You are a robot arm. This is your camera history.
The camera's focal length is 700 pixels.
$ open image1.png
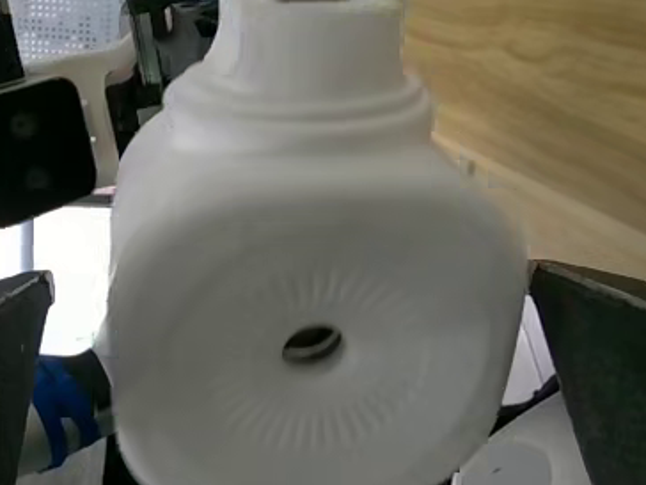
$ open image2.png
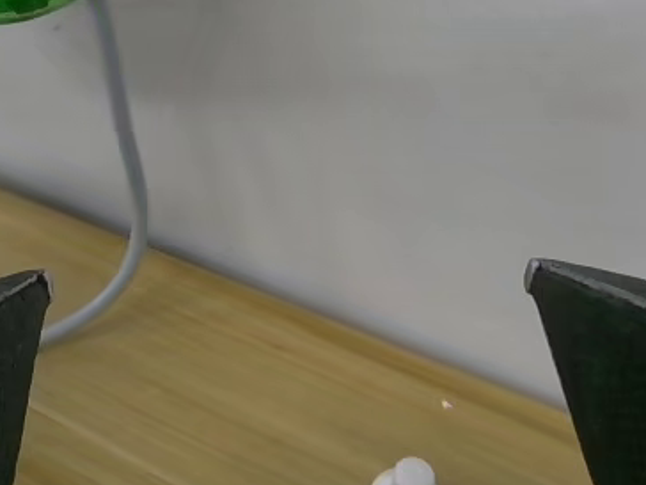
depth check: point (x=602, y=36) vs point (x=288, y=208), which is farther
Point (x=288, y=208)
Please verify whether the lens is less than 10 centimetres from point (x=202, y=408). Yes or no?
No
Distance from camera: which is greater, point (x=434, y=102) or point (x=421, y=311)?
Point (x=421, y=311)
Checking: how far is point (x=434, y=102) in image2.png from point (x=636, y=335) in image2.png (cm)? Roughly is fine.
16 centimetres
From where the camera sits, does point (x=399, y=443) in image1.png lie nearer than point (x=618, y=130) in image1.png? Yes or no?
Yes
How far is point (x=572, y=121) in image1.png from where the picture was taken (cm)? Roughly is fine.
38 centimetres
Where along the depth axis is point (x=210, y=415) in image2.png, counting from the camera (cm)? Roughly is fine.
28 centimetres
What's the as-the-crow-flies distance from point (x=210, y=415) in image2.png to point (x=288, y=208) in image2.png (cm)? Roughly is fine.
9 centimetres
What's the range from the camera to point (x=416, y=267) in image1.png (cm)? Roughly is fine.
9 centimetres
